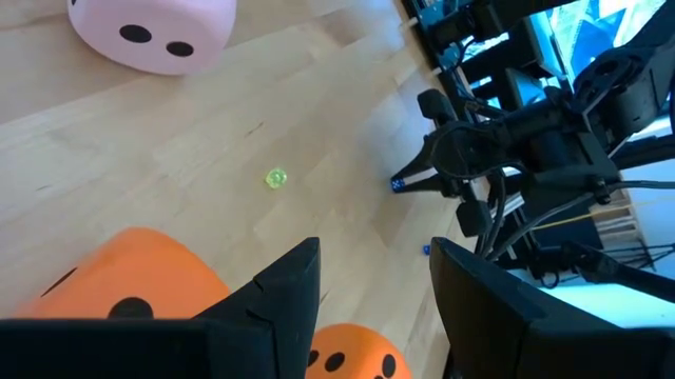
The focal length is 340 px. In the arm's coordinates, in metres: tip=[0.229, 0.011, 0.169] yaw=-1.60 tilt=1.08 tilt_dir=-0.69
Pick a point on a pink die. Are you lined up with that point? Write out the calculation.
Pink die: at (162, 36)
Going straight down, the gripper lands at: (216, 284)
Gap right in the image ≈ -0.043 m
Gap up in the image ≈ 0.165 m
Image right, in the arm's axes = (cos(yaw), sin(yaw)) = (cos(-1.60), sin(-1.60)) = (-0.029, -1.000)
Image up, in the arm's axes = (-sin(yaw), cos(yaw)) = (1.000, -0.029)
Move = gap right * image right + gap up * image up = -0.043 * (-0.029, -1.000) + 0.165 * (1.000, -0.029) = (0.166, 0.038) m
Goal = tip + move = (0.229, 0.011) + (0.166, 0.038) = (0.395, 0.049) m
Distance to move = sqrt(0.166^2 + 0.038^2) = 0.170 m
Lined up (within 0.02 m)? 0.170 >= 0.02, so no
